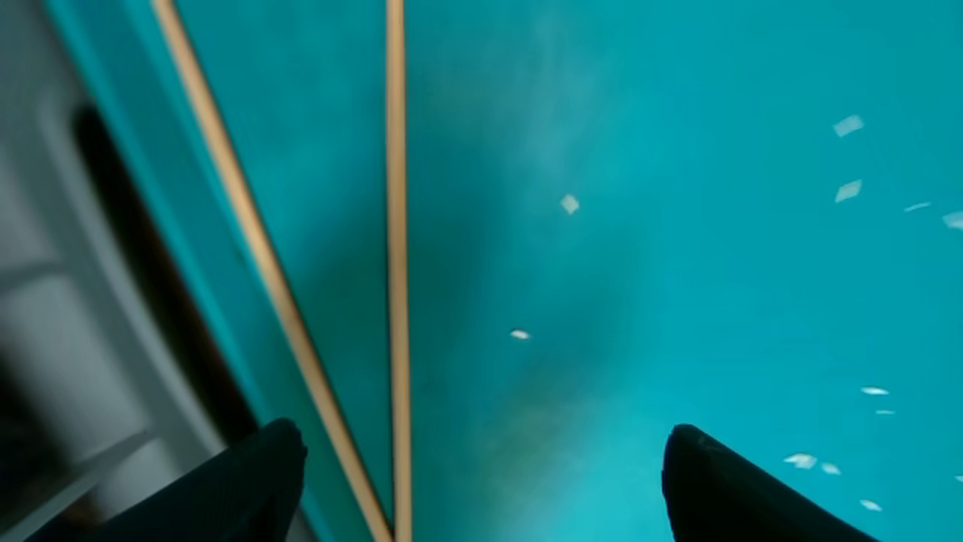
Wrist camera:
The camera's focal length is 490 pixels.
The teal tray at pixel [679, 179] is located 5.1 in from the end effector's fingertips.
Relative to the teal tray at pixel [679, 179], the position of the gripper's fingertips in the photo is lower.
